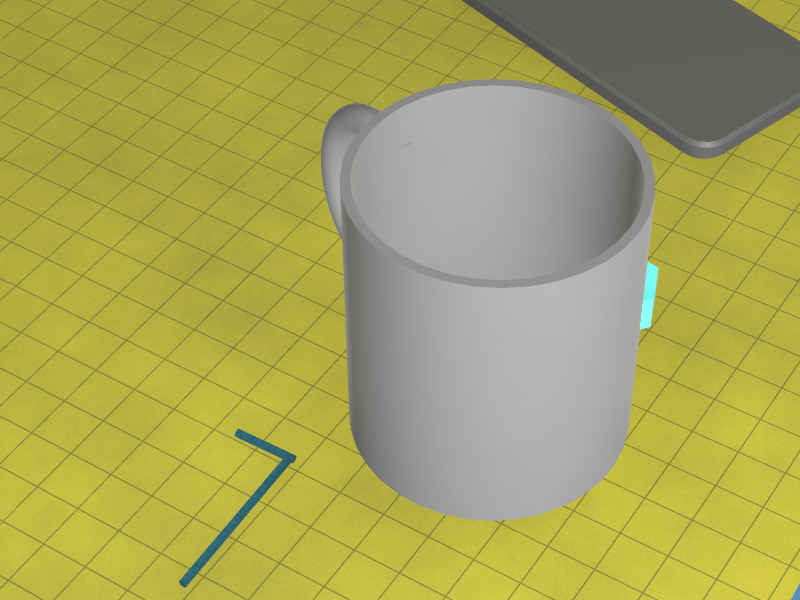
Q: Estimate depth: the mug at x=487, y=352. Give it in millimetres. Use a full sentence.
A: From the viewpoint of this photo, the mug at x=487, y=352 is 529 mm away.
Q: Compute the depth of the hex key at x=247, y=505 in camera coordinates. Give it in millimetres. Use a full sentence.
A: From the viewpoint of this photo, the hex key at x=247, y=505 is 582 mm away.
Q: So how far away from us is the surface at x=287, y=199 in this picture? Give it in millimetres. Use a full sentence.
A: In this image, the depth of the surface at x=287, y=199 is roughly 684 mm.
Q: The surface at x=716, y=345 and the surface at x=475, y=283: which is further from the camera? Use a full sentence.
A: Comparing the surface at x=716, y=345 with the surface at x=475, y=283, the object at greater depth is the surface at x=716, y=345.
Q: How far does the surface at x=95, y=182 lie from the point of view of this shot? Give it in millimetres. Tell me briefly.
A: The surface at x=95, y=182 sits 692 mm from the camera.
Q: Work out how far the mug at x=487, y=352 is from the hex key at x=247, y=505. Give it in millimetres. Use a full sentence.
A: A straight line from the mug at x=487, y=352 to the hex key at x=247, y=505 would be 100 mm long.
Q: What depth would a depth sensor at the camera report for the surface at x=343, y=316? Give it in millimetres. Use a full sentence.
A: The range from the camera to the surface at x=343, y=316 is 642 mm.
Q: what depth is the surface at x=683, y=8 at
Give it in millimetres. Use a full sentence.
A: From the lens, the surface at x=683, y=8 is about 749 mm away.
